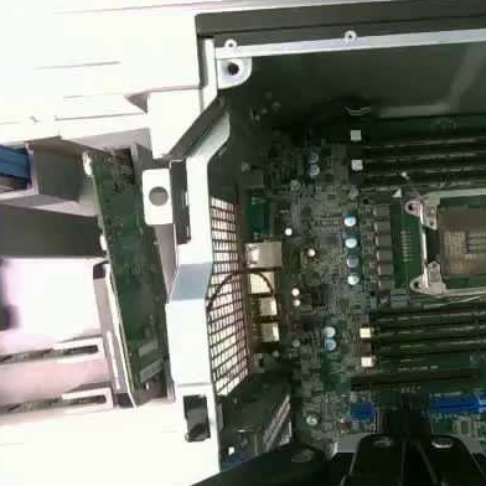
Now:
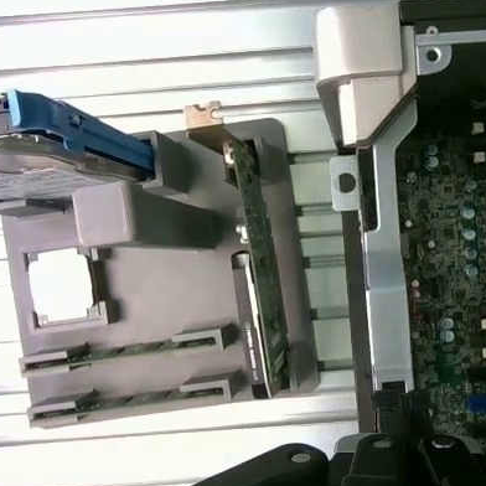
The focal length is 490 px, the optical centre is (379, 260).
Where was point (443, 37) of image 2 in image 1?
[242, 50]
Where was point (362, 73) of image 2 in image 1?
[162, 88]
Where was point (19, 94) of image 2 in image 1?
out of view
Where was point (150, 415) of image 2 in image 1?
[42, 423]
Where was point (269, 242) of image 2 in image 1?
[149, 250]
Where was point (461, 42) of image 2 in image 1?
[261, 55]
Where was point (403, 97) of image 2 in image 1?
[205, 110]
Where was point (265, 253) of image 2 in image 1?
[138, 262]
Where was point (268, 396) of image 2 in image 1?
[133, 404]
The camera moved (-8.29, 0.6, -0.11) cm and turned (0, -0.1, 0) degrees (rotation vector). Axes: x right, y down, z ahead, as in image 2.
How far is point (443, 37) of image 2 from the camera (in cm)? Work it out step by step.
Same point in image 1: (242, 50)
Lens distortion: small
Corrected for the turn = (242, 50) rotated by (0, 0.1, 0) degrees = (243, 50)
Parallax in x = 243 − 443 = -200 px
Pixels from centre = 243 − 379 = -136 px
Depth = (focal length × move right − pixels from centre × move ahead) / parallax = (490 × (-8.29) − (-136) × (-0.11)) / (-200) = (-4062.1 − 14.96) / (-200) = -4077.06 / (-200) = 20.4 cm
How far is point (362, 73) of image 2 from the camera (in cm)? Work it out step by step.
Same point in image 1: (162, 88)
Lens distortion: small
Corrected for the turn = (162, 88) rotated by (0, 0.1, 0) degrees = (163, 88)
Parallax in x = 163 − 362 = -199 px
Pixels from centre = 163 − 379 = -216 px
Depth = (focal length × move right − pixels from centre × move ahead) / parallax = (490 × (-8.29) − (-216) × (-0.11)) / (-199) = (-4062.1 − 23.76) / (-199) = -4085.86 / (-199) = 20.5 cm
